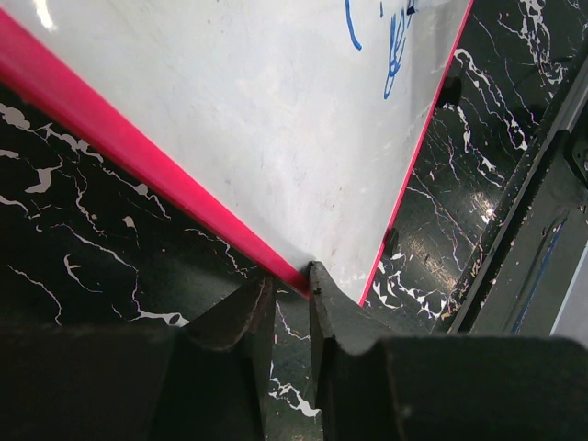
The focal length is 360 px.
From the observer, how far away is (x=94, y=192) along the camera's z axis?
202 mm

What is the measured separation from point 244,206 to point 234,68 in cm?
3.4

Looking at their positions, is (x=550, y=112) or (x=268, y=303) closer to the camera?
(x=268, y=303)

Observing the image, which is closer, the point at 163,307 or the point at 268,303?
the point at 268,303

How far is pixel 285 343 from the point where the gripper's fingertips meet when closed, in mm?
127

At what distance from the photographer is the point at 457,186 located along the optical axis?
0.340 metres

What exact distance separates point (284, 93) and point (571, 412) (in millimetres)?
90

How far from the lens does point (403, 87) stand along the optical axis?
0.200 meters

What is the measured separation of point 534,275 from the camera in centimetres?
39.6

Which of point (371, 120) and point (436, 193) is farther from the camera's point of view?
point (436, 193)

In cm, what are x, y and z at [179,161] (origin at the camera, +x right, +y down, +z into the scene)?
(-2.3, -1.2, 7.0)

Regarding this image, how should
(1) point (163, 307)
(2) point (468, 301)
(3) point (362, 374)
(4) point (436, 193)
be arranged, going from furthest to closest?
(2) point (468, 301)
(4) point (436, 193)
(1) point (163, 307)
(3) point (362, 374)

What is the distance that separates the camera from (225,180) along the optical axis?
0.279 ft

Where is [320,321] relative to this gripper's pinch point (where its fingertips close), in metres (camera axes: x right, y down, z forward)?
(0.008, 0.006, -0.056)

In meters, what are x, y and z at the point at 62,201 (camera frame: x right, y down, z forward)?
(-0.128, -0.012, 0.194)

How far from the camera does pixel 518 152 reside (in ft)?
1.269

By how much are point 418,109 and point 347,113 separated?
0.132 metres

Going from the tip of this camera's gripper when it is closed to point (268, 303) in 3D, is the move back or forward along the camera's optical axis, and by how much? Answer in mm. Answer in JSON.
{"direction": "back", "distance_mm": 34}

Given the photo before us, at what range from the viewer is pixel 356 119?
0.152 m

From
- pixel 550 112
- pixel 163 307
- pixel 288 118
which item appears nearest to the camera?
pixel 288 118

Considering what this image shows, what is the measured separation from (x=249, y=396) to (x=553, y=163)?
0.472m

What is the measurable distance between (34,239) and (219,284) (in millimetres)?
105

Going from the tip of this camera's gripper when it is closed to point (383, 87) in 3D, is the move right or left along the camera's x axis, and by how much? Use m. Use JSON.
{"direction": "right", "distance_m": 0.044}

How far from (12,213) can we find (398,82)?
0.213 meters

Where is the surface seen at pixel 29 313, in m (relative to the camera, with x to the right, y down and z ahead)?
(-0.141, 0.048, 0.188)

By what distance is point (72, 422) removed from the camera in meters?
0.029

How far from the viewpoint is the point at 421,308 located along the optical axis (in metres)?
0.319
